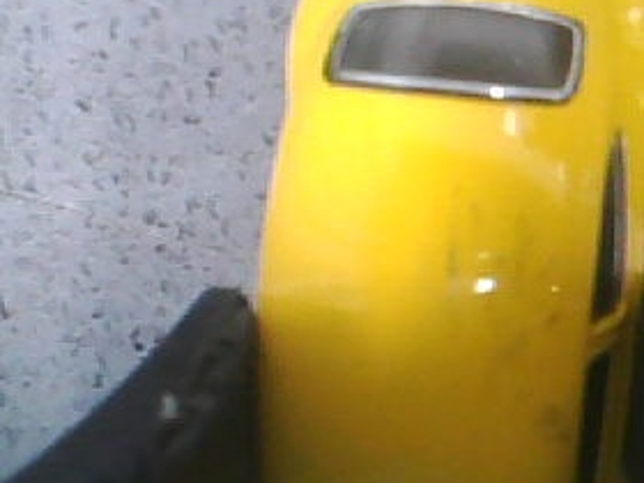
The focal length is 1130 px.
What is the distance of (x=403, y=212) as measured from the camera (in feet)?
0.342

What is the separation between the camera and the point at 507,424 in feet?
0.338

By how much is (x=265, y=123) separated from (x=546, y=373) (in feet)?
0.259

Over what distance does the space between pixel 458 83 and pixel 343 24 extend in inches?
0.59

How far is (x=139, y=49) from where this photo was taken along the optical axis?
18.1 centimetres

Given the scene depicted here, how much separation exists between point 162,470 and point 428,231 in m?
0.034

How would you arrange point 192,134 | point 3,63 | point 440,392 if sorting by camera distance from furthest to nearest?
point 3,63
point 192,134
point 440,392

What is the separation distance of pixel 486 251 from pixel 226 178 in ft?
0.262

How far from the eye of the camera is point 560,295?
0.103 metres

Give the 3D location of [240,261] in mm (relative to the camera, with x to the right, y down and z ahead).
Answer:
(-12, 3, 177)

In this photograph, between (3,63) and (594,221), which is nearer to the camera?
(594,221)

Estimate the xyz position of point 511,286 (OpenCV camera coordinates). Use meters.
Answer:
(0.017, 0.004, 0.102)

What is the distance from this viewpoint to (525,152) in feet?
0.338

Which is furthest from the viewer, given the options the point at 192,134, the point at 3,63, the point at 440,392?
the point at 3,63

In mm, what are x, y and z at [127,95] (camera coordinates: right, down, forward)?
(-31, -23, 184)

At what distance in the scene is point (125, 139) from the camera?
0.609ft

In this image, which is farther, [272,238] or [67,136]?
[67,136]

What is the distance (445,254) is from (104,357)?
0.344ft

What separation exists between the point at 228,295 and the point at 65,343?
0.301 feet

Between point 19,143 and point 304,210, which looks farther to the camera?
point 19,143

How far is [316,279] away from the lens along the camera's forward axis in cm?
10.7

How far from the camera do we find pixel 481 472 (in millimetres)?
104

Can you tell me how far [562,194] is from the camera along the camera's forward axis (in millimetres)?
103
